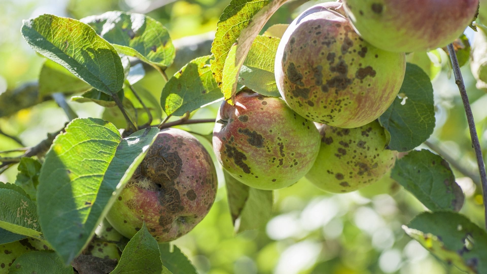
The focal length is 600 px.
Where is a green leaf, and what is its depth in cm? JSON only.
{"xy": [85, 180], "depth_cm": 29.6}
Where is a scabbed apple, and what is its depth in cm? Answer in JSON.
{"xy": [167, 188], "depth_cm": 35.1}
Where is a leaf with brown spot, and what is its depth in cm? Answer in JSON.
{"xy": [136, 36], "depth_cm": 42.0}
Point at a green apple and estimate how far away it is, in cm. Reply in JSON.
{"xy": [264, 141], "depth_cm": 34.5}
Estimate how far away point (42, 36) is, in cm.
36.2
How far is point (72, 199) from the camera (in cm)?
29.0
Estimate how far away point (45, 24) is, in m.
0.36
